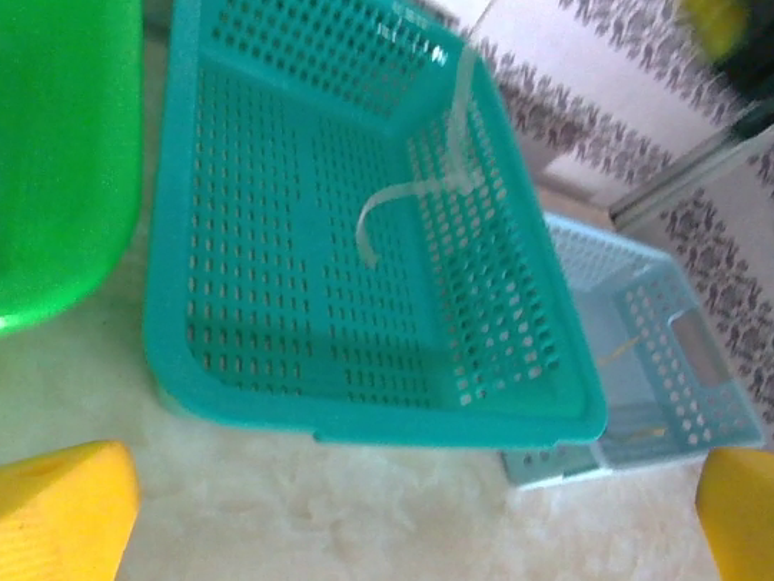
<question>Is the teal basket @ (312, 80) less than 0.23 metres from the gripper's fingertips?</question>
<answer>no</answer>
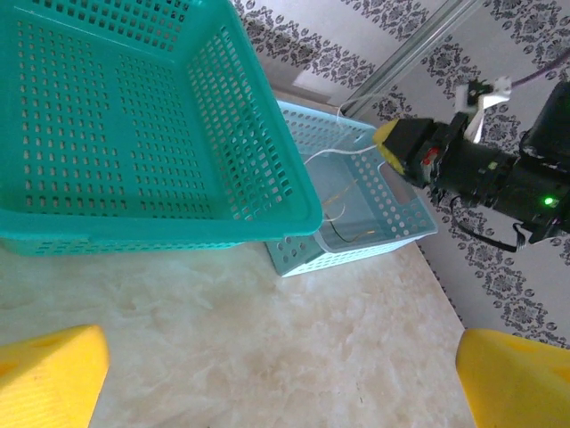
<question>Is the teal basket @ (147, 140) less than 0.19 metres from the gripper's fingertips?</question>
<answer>no</answer>
